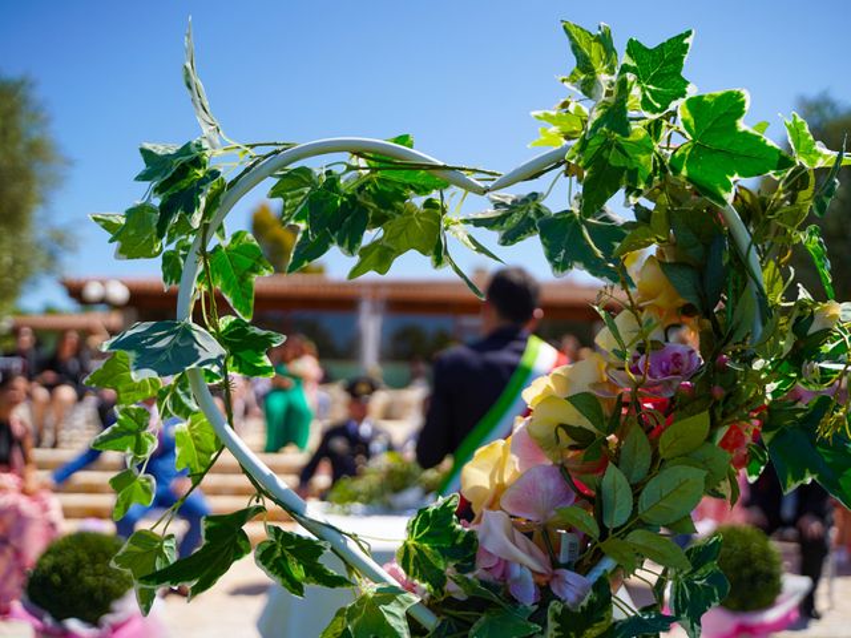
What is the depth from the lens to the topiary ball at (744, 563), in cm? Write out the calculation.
Opposite edges: (749, 525), (749, 611)
Physical size across the view ≈ 34.7 cm
Size in pixels = 611 - 525 = 86 px
Focal length ≈ 840 px
Distance = focal length · physical size / size in pixels = 840 · 34.7 / 86 = 338.9 cm
